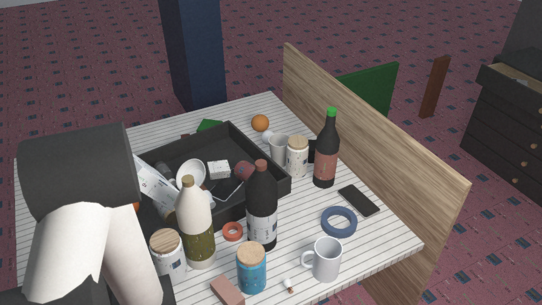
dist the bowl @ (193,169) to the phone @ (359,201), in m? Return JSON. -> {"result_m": 0.56}
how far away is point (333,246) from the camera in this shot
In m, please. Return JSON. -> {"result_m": 1.09}
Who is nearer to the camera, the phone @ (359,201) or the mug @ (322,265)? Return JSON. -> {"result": "mug"}
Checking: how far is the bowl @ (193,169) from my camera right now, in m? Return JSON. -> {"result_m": 1.33}
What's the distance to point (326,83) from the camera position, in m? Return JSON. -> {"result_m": 1.54}
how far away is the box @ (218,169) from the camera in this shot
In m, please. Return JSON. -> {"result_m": 1.37}
